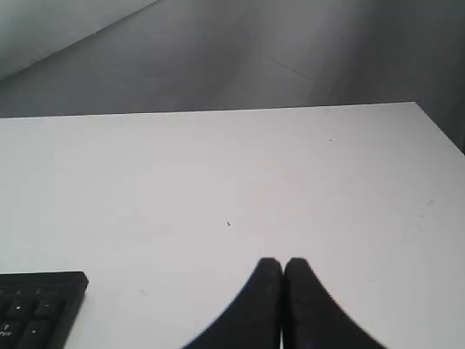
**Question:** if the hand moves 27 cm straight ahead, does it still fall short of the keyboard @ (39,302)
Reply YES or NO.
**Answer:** NO

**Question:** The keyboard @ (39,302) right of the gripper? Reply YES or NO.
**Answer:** NO

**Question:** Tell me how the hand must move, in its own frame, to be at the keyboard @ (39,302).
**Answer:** left 16.0 cm, down 9.8 cm, forward 14.8 cm

